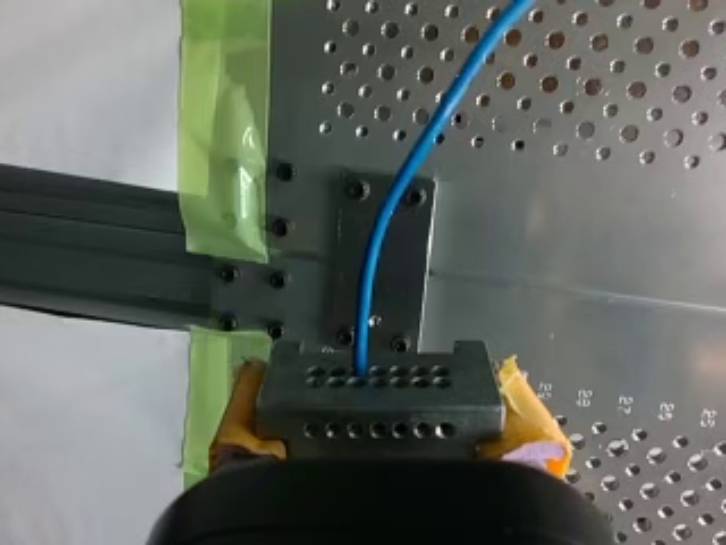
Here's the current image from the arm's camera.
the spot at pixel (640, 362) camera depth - 0.345m
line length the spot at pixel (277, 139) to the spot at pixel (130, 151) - 0.086m
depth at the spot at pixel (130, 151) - 0.385m
